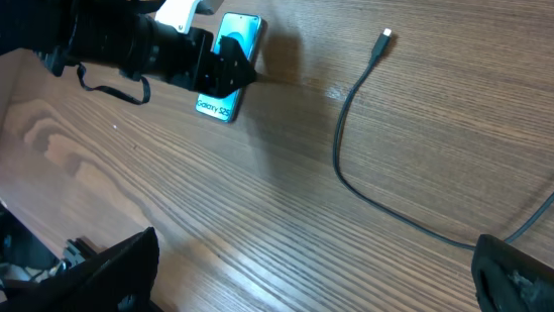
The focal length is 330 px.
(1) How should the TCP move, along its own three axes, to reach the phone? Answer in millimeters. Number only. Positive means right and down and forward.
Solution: (-104, -17, 383)
